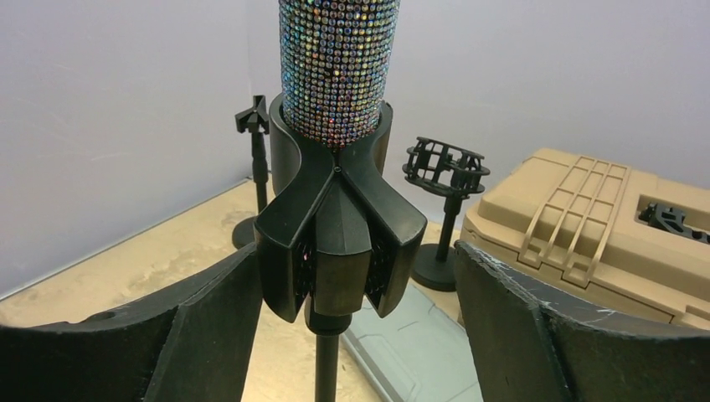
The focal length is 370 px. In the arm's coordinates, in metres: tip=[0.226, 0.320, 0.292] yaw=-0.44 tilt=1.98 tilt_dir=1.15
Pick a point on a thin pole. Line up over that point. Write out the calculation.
Thin pole: pixel (326, 342)
Spot straight below the gripper: (357, 270)
Gap right in the image ~ -0.012 m
Gap up in the image ~ 0.004 m
Image right, in the arm's axes = (cos(yaw), sin(yaw)) = (cos(-0.44), sin(-0.44)) = (0.905, -0.426)
Image up, in the arm's axes = (-sin(yaw), cos(yaw)) = (0.426, 0.905)
Move = gap right * image right + gap up * image up = -0.012 * (0.905, -0.426) + 0.004 * (0.426, 0.905) = (-0.009, 0.009) m
New position = tip + move = (0.226, 0.320) + (-0.009, 0.009) = (0.217, 0.329) m
Distance to move = sqrt((-0.009)**2 + 0.009**2) = 0.013 m
Lined up to begin with (within 0.02 m)? 0.013 < 0.02, so yes
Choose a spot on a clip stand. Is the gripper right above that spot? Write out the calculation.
Clip stand: pixel (432, 274)
Spot straight below the gripper: (357, 270)
Gap right in the image ~ 0.124 m
Gap up in the image ~ 0.346 m
Image right, in the arm's axes = (cos(yaw), sin(yaw)) = (cos(-0.44), sin(-0.44)) = (0.905, -0.426)
Image up, in the arm's axes = (-sin(yaw), cos(yaw)) = (0.426, 0.905)
Move = gap right * image right + gap up * image up = 0.124 * (0.905, -0.426) + 0.346 * (0.426, 0.905) = (0.260, 0.260) m
New position = tip + move = (0.226, 0.320) + (0.260, 0.260) = (0.486, 0.580) m
Distance to move = sqrt(0.260**2 + 0.260**2) = 0.368 m
Lined up (within 0.02 m)? 0.368 >= 0.02, so no
